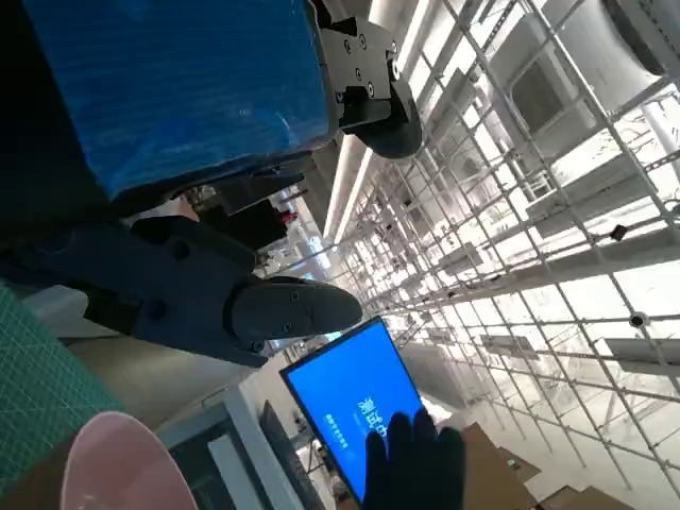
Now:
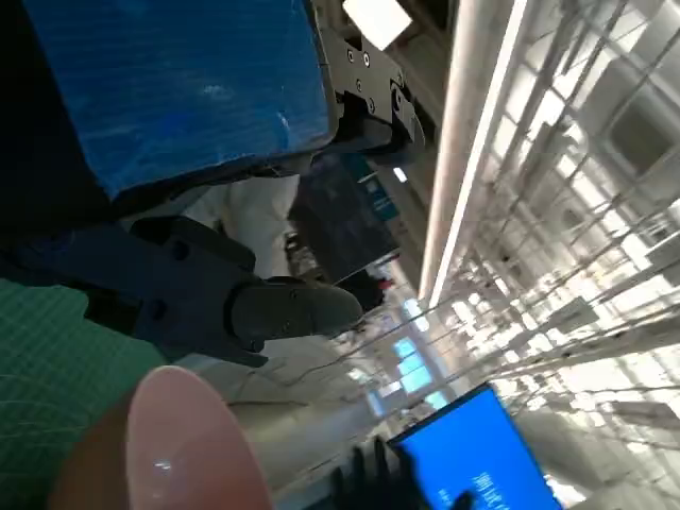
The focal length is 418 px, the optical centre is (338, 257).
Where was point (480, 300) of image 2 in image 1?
[381, 240]
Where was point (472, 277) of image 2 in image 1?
[375, 219]
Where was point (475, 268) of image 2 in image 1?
[379, 209]
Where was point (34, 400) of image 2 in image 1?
out of view
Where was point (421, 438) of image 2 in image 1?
[313, 367]
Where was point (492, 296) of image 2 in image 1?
[392, 238]
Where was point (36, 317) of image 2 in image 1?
out of view
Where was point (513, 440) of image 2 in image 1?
[397, 368]
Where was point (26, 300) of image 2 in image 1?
out of view
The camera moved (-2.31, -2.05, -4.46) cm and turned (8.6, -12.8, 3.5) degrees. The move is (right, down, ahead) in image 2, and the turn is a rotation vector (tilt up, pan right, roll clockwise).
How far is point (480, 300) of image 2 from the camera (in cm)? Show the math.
Same point in image 1: (381, 240)
Lens distortion: small
Without the rotation = (381, 240) rotated by (-8.6, 12.8, -3.5) degrees = (481, 298)
Parallax in y = 298 - 300 = -2 px, too small to triangulate
Estimated depth ≈ 596.9 cm
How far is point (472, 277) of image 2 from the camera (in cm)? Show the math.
Same point in image 1: (375, 219)
Lens distortion: small
Without the rotation = (375, 219) rotated by (-8.6, 12.8, -3.5) degrees = (472, 277)
Parallax in x = 472 - 472 = 0 px, too small to triangulate
Estimated depth ≈ 603.6 cm
